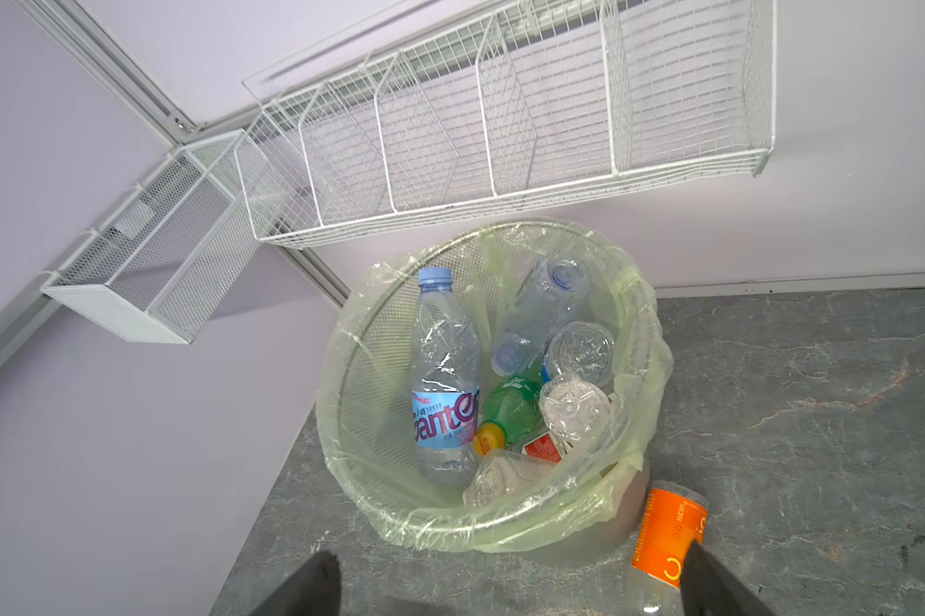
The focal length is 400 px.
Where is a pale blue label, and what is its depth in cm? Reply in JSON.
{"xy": [445, 419], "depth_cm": 36.3}
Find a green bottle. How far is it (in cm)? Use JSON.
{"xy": [510, 403], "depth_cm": 42.9}
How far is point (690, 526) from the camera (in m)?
0.395
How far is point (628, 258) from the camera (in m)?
0.298
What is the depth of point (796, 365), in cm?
49.1
